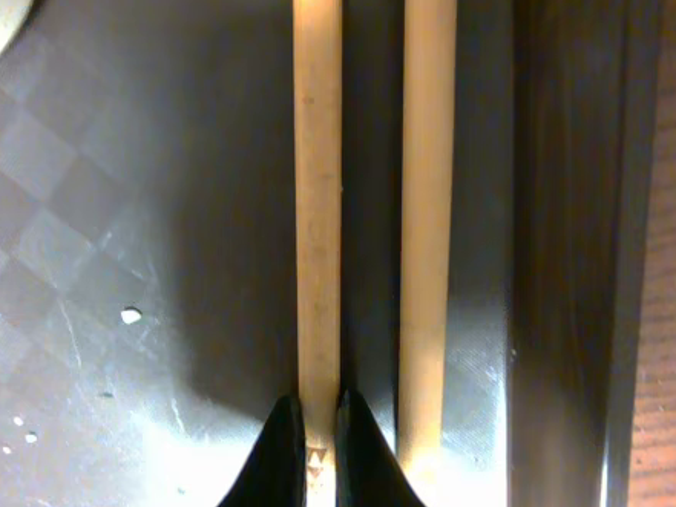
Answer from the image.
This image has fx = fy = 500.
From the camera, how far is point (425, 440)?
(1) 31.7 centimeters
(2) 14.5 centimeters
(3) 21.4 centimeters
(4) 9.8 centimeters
4
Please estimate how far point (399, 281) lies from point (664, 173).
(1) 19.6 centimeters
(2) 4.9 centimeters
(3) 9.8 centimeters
2
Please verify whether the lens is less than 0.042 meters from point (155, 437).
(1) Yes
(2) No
2
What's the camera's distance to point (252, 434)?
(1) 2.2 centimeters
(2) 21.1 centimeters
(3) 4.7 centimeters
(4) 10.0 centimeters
4
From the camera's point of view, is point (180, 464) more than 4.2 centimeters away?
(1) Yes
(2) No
1
